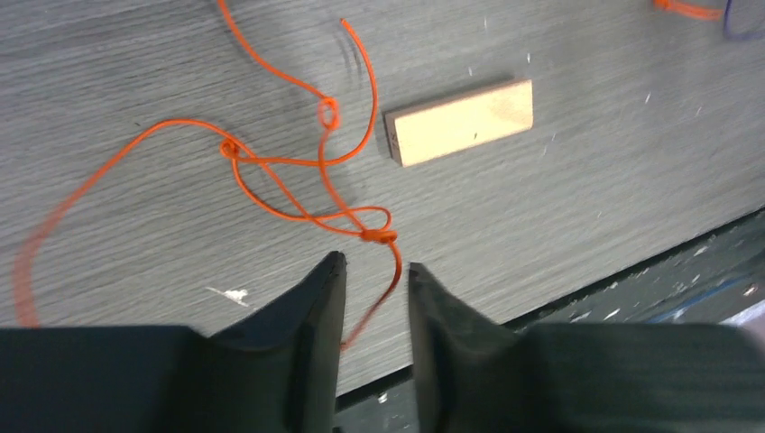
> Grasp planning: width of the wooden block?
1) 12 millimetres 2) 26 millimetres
2) 26 millimetres
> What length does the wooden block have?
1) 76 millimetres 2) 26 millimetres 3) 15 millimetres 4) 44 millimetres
1) 76 millimetres
